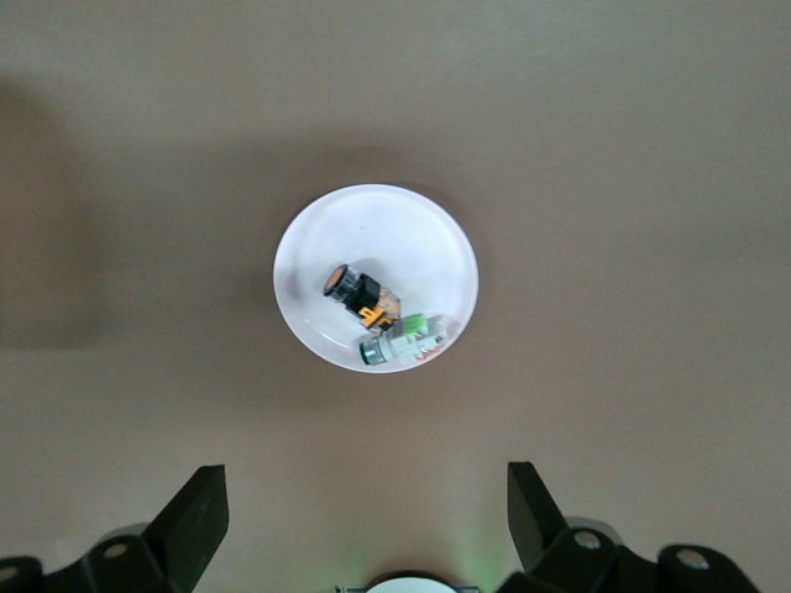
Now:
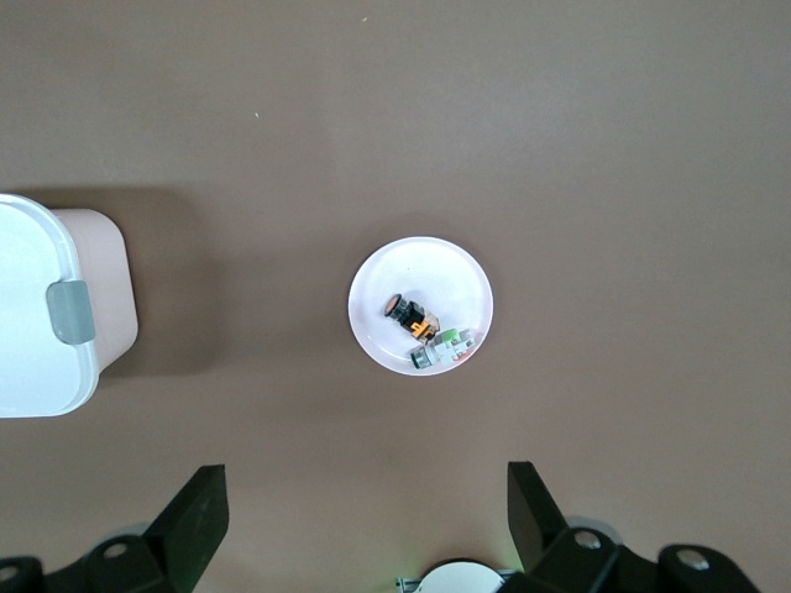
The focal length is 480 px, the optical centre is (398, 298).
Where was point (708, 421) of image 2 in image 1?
[735, 446]
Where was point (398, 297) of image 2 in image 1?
[343, 269]
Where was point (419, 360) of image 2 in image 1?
[370, 354]
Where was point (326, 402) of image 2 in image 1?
[249, 393]
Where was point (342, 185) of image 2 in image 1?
[267, 97]
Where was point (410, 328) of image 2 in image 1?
[359, 313]
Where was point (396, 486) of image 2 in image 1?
[337, 493]
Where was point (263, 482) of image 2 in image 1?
[172, 480]
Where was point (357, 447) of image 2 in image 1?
[289, 448]
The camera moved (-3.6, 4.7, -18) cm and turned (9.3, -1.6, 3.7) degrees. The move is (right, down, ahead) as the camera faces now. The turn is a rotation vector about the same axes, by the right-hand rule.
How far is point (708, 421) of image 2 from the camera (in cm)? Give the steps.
Same point in image 1: (735, 446)
Lens distortion: small
With the camera's turn undone = (735, 446) rotated by (-9.3, 1.6, -3.7) degrees = (790, 516)
Disparity in y = 516 - 421 = 95 px
Pixels from centre = 516 - 298 = 218 px
Depth = (focal length * move down - pixels from centre * move ahead) / disparity = (480 * 4.7 - 218 * (-18)) / 95 = (2256 - (-3924)) / 95 = 6180 / 95 = 65.1 cm
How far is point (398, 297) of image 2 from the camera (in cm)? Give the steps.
Same point in image 1: (343, 269)
Lens distortion: small
With the camera's turn undone = (343, 269) rotated by (-9.3, 1.6, -3.7) degrees = (357, 350)
Disparity in y = 350 - 297 = 53 px
Pixels from centre = 350 - 298 = 52 px
Depth = (focal length * move down - pixels from centre * move ahead) / disparity = (480 * 4.7 - 52 * (-18)) / 53 = (2256 - (-936)) / 53 = 3192 / 53 = 60.2 cm
